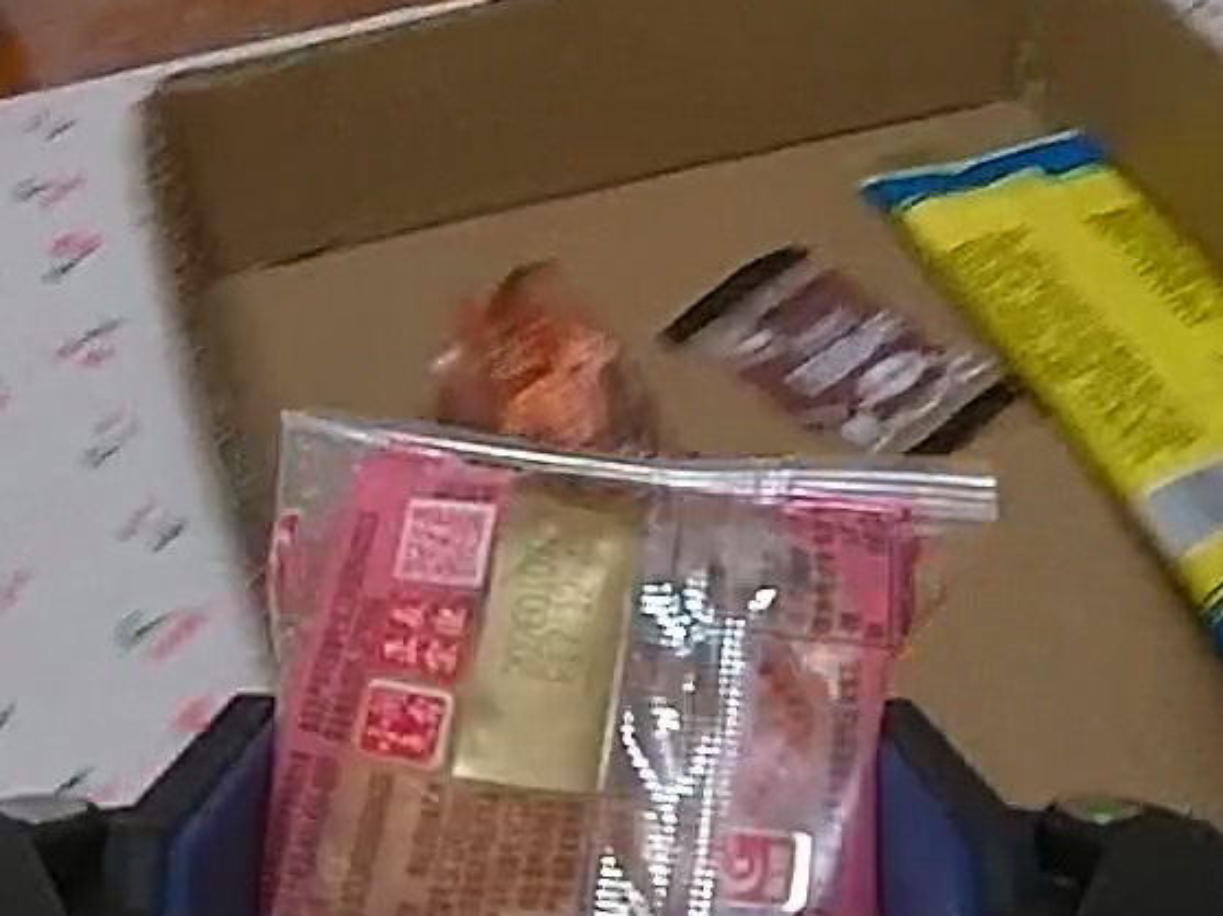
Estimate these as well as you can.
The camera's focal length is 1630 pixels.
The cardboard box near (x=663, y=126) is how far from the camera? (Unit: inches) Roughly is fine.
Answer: About 16 inches.
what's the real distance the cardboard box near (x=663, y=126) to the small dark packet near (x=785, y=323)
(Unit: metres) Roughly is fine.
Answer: About 0.07 metres.
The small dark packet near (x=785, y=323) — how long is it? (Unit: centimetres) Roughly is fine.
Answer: About 7 centimetres.
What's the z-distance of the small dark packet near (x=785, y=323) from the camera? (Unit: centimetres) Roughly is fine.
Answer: About 37 centimetres.
